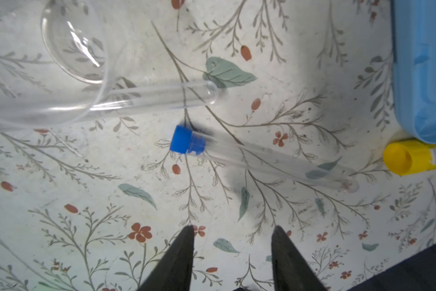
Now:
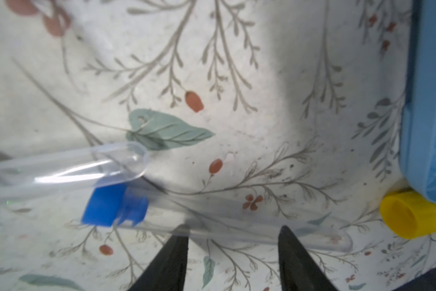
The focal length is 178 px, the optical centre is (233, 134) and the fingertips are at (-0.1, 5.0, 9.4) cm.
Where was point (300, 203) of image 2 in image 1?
[316, 144]
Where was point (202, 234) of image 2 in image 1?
[242, 164]
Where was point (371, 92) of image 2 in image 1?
[366, 51]
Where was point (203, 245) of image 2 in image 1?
[242, 175]
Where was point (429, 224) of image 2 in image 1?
[422, 160]
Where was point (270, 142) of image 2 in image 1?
[294, 87]
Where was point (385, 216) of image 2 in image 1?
[387, 161]
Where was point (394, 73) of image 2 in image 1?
[382, 37]
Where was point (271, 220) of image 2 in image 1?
[294, 159]
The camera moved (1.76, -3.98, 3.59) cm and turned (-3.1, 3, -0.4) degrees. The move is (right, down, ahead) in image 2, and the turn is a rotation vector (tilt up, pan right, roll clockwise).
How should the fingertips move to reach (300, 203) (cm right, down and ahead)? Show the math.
Same point in image 1: (316, 144)
Lens distortion: small
Without the rotation = (316, 144) rotated by (3.1, -3, 0.4) degrees = (305, 135)
Disparity in y = 135 - 203 = -68 px
Pixels from centre = 135 - 134 = 1 px
Depth = (focal length · move down - pixels from centre · move ahead) / disparity = (178 · (-3.98) - 1 · 3.59) / (-68) = (-708.44 - 3.59) / (-68) = -712.03 / (-68) = 10.5 cm
Right of the camera ≈ 4.0 cm
Down from the camera ≈ 3.8 cm
Offset = (right, down, depth) - fingertips = (4.0, 3.8, 10.5) - (-0.1, 5.0, 9.4) = (4.1, -1.2, 1.1) cm
Would the fingertips close on that exact spot? maybe
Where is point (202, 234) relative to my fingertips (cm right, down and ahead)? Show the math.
Same point in image 1: (242, 164)
Lens distortion: small
Without the rotation = (242, 164) rotated by (3.1, -3, 0.4) degrees = (232, 154)
Disparity in y = 154 - 234 = -80 px
Pixels from centre = 154 - 134 = 20 px
Depth = (focal length · move down - pixels from centre · move ahead) / disparity = (178 · (-3.98) - 20 · 3.59) / (-80) = (-708.44 - 71.8) / (-80) = -780.24 / (-80) = 9.8 cm
Right of the camera ≈ -1.7 cm
Down from the camera ≈ 5.1 cm
Offset = (right, down, depth) - fingertips = (-1.7, 5.1, 9.8) - (-0.1, 5.0, 9.4) = (-1.6, 0.1, 0.4) cm
Would the fingertips close on that exact spot? yes
